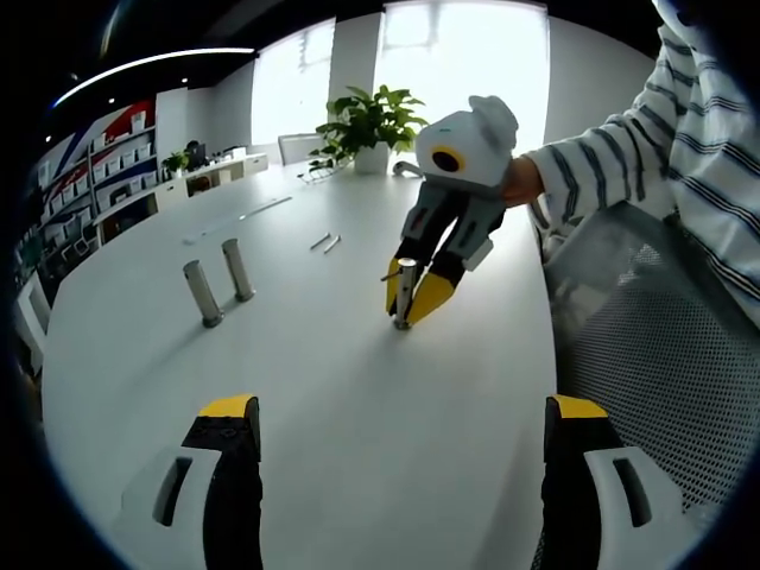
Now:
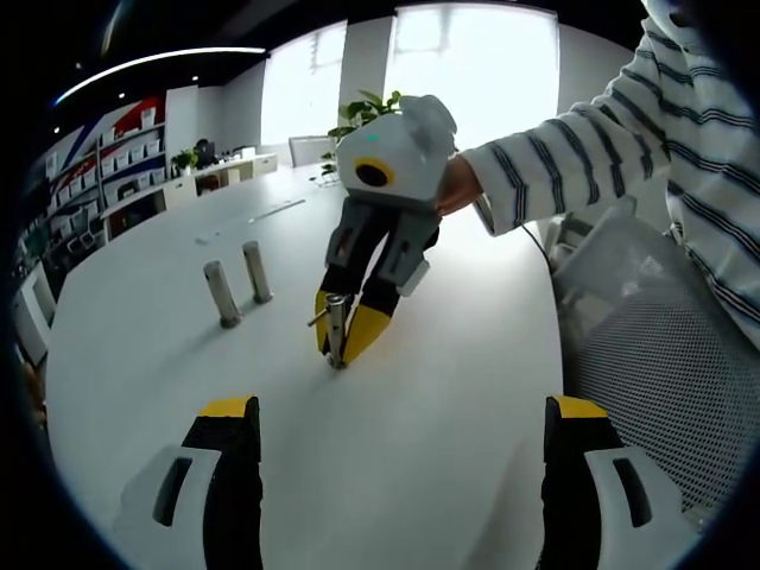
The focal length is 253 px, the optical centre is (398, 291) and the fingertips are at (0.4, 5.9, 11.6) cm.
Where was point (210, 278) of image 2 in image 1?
[190, 278]
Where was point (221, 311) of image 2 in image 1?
[203, 311]
